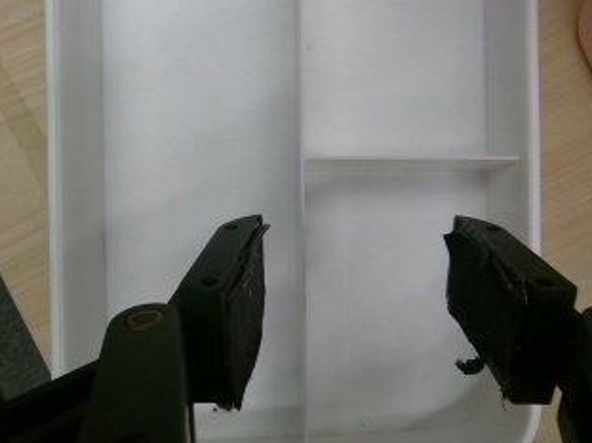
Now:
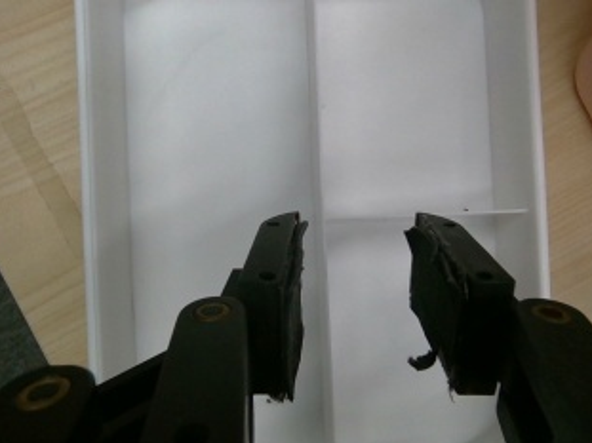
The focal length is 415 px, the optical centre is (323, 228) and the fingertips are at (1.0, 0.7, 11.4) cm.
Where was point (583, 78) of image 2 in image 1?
[586, 29]
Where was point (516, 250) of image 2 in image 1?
[507, 204]
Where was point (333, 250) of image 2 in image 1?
[314, 200]
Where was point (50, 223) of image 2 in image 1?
[20, 161]
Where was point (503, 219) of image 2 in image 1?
[495, 171]
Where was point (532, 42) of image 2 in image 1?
out of view
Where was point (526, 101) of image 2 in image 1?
[523, 43]
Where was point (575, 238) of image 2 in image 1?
[571, 197]
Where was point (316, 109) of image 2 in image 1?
[300, 51]
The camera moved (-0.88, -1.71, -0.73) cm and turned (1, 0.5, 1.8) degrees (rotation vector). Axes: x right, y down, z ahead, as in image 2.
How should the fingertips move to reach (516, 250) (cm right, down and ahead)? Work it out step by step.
Match in image 1: (507, 204)
Lens distortion: small
Without the rotation = (507, 204) rotated by (-1, -0.5, -1.8) degrees = (502, 206)
Disparity in y = 206 - 250 = -44 px
Pixels from centre = 206 - 228 = -22 px
Depth = (focal length * move down - pixels from centre * move ahead) / disparity = (415 * (-1.71) - (-22) * (-0.73)) / (-44) = (-709.65 - 16.06) / (-44) = -725.71 / (-44) = 16.5 cm
Right of the camera = (x - centre x) * depth / focal length = (516 - 323) * 16.5 / 415 = 7.7 cm
Down from the camera = (y - centre y) * depth / focal length = (250 - 228) * 16.5 / 415 = 0.9 cm
Offset = (right, down, depth) - fingertips = (7.7, 0.9, 16.5) - (1.0, 0.7, 11.4) = (6.7, 0.2, 5.1) cm
Is that point where the fingertips would close? no
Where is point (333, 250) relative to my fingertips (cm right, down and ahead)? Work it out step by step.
Match in image 1: (314, 200)
Lens distortion: small
Without the rotation = (314, 200) rotated by (-1, -0.5, -1.8) degrees = (310, 208)
Disparity in y = 208 - 250 = -42 px
Pixels from centre = 208 - 228 = -20 px
Depth = (focal length * move down - pixels from centre * move ahead) / disparity = (415 * (-1.71) - (-20) * (-0.73)) / (-42) = (-709.65 - 14.6) / (-42) = -724.25 / (-42) = 17.2 cm
Right of the camera = (x - centre x) * depth / focal length = (333 - 323) * 17.2 / 415 = 0.4 cm
Down from the camera = (y - centre y) * depth / focal length = (250 - 228) * 17.2 / 415 = 0.9 cm
Offset = (right, down, depth) - fingertips = (0.4, 0.9, 17.2) - (1.0, 0.7, 11.4) = (-0.6, 0.2, 5.8) cm
Is that point where the fingertips would close? no
